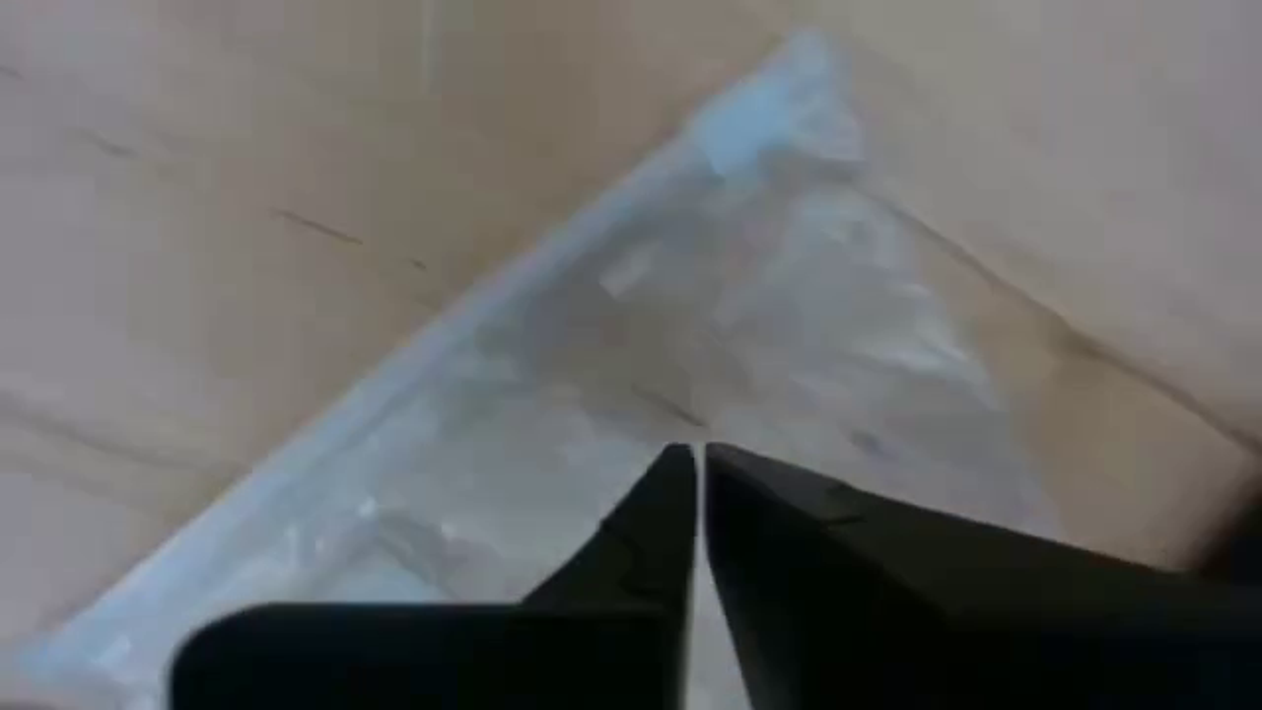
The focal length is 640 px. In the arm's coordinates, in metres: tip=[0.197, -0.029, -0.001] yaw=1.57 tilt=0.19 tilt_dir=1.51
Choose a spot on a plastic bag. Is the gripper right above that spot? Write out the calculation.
Plastic bag: at (716, 314)
Spot straight below the gripper: (681, 442)
Offset right in the image ~ 0.006 m
Offset up in the image ~ 0.024 m
Image right, in the arm's axes = (cos(yaw), sin(yaw)) = (cos(1.57), sin(1.57)) = (0.001, 1.000)
Image up, in the arm's axes = (-sin(yaw), cos(yaw)) = (-1.000, 0.001)
Move = offset right * image right + offset up * image up = 0.006 * (0.001, 1.000) + 0.024 * (-1.000, 0.001) = (-0.024, 0.006) m
New position = tip + move = (0.197, -0.029) + (-0.024, 0.006) = (0.173, -0.023) m
Length of the move = sqrt((-0.024)**2 + 0.006**2) = 0.025 m
Lined up (within 0.02 m)? 0.025 >= 0.02, so no
